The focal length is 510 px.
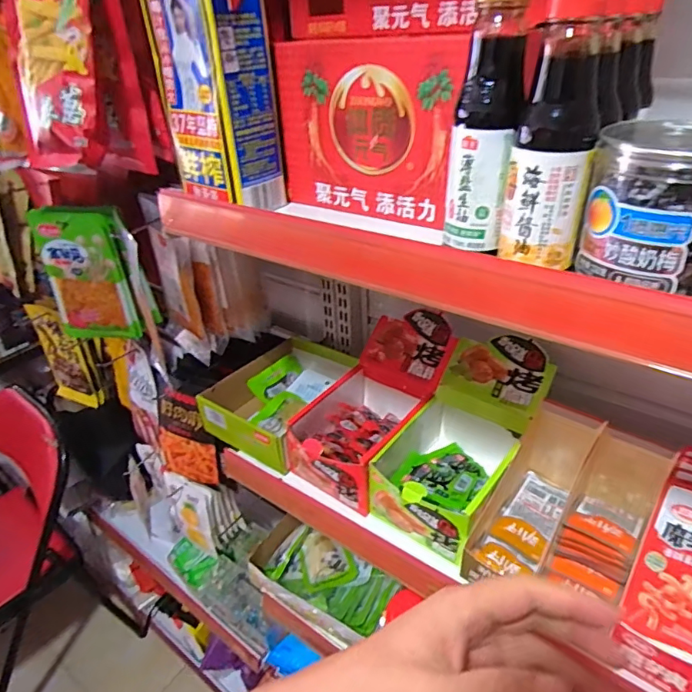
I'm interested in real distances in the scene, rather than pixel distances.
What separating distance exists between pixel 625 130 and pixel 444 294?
0.251 m

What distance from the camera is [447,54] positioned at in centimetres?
37.1

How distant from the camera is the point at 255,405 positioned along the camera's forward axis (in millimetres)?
807

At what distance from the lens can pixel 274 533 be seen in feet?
2.972

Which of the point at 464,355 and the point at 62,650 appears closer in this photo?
the point at 464,355

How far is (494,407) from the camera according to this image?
2.002 feet

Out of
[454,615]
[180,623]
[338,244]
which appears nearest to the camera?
[454,615]

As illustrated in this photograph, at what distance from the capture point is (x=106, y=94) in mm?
477

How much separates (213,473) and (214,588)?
377 millimetres

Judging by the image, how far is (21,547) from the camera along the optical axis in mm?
1497

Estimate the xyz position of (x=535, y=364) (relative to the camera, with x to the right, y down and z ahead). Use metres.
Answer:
(0.235, 0.022, 0.632)

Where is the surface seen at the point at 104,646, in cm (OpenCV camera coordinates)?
(-68.2, 84.6, 143.3)

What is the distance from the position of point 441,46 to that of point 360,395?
477mm

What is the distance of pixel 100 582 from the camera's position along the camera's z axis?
148.4 centimetres

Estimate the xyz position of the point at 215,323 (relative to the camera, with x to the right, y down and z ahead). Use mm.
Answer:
(-183, -32, 714)

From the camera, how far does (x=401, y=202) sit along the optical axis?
441 mm

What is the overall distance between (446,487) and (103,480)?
1120 millimetres

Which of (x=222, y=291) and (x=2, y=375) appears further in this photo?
(x=2, y=375)

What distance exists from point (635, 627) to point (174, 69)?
26.19 inches

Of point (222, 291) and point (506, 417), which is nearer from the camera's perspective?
point (506, 417)

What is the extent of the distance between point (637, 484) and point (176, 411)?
65.5 cm

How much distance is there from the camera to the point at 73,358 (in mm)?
1080

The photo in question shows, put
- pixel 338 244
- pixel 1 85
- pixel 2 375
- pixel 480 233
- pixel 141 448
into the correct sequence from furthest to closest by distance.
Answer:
pixel 2 375 > pixel 141 448 > pixel 1 85 > pixel 338 244 > pixel 480 233
